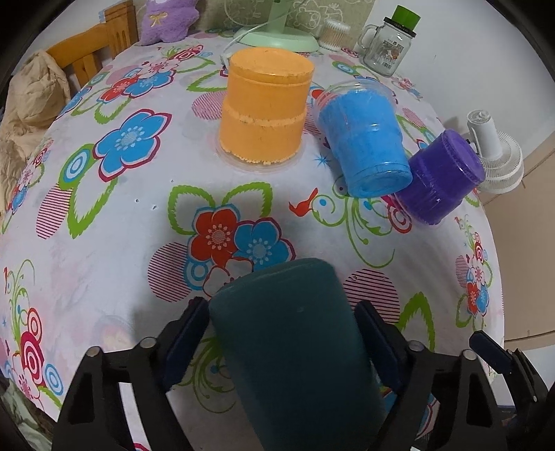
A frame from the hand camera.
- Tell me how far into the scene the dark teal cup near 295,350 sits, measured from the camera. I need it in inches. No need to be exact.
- 3 inches.
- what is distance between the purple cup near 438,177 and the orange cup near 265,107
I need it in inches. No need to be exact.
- 5 inches.
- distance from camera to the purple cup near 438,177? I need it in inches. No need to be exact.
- 5 inches.
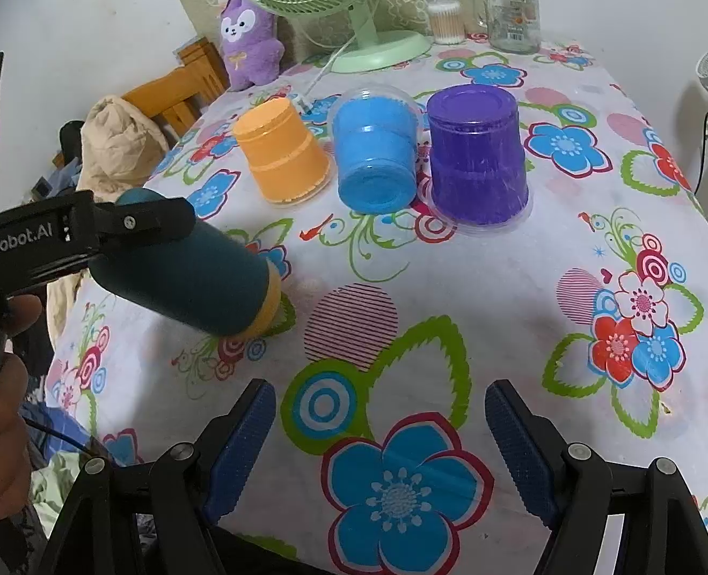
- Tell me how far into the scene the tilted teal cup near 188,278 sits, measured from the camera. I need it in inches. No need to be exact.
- 6 inches.
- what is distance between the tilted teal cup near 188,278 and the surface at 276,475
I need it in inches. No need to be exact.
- 5 inches.
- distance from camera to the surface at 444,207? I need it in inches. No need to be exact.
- 8 inches.
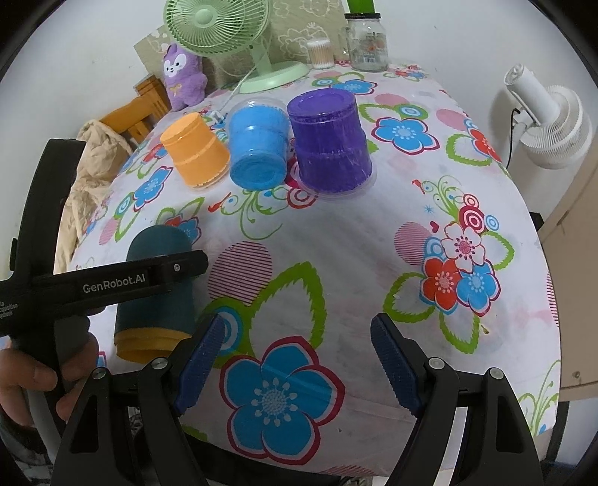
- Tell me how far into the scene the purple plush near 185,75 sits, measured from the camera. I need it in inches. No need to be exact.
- 16 inches.
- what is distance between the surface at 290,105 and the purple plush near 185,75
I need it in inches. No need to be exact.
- 20 inches.
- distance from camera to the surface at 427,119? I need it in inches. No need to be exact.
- 9 inches.
